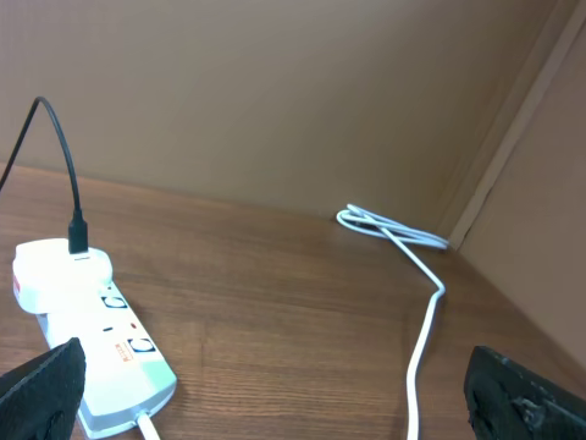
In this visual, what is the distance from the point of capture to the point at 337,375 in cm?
36.8

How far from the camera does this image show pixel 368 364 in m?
0.394

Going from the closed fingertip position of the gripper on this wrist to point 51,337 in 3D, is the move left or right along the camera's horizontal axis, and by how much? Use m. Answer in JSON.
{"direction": "left", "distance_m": 0.177}

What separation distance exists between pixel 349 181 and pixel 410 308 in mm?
263

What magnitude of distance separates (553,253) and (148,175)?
24.51 inches

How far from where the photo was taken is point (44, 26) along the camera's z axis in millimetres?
482

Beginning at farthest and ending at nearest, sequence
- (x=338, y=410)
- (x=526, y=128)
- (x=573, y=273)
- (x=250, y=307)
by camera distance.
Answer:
(x=526, y=128)
(x=573, y=273)
(x=250, y=307)
(x=338, y=410)

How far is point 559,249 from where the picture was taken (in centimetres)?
59.5

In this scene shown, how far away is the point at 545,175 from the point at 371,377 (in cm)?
48.0

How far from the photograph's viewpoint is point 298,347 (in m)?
0.386

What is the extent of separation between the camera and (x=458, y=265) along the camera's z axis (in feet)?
2.283

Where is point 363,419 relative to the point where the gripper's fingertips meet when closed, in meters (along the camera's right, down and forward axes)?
(0.063, 0.132, 0.237)

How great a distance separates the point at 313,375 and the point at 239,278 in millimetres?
149

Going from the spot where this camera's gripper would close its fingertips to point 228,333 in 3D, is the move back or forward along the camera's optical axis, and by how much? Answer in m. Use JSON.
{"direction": "forward", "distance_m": 0.279}

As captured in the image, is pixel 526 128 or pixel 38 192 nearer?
pixel 38 192

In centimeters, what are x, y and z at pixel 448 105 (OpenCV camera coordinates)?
(26.3, -19.3, 68.0)

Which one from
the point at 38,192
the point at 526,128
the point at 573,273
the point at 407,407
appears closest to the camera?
the point at 407,407

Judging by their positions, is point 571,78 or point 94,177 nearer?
point 94,177

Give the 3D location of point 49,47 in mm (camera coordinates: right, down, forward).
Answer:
(-315, -223, 493)

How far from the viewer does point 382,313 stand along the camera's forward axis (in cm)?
48.6

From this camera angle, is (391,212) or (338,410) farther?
(391,212)

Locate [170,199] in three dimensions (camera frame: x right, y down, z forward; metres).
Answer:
(-0.185, -0.030, 0.587)

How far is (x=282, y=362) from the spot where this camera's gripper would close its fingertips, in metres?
0.283

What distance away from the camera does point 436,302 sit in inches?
21.27

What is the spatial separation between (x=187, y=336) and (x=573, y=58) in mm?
726

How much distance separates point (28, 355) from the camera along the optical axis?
0.287 metres

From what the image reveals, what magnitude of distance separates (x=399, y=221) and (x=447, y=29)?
334mm
